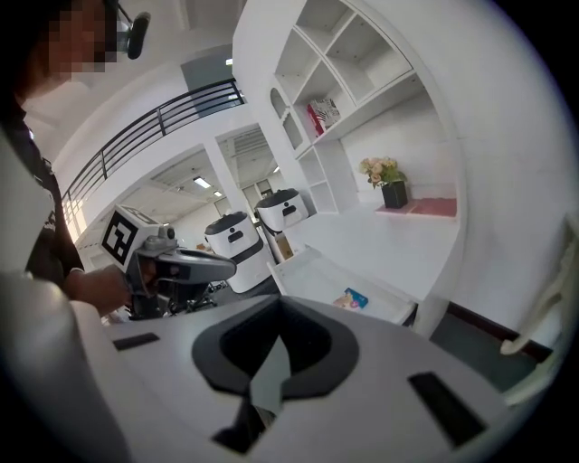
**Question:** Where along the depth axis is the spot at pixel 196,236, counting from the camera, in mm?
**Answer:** approximately 5088 millimetres

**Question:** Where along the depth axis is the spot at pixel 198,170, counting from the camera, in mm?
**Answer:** approximately 3001 millimetres

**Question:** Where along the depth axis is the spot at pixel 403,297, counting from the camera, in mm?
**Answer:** approximately 223 millimetres

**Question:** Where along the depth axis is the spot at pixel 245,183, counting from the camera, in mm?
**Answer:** approximately 4542 millimetres

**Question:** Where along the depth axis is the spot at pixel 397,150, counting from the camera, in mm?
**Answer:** approximately 540 millimetres

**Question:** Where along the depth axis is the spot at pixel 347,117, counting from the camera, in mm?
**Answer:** approximately 490 millimetres

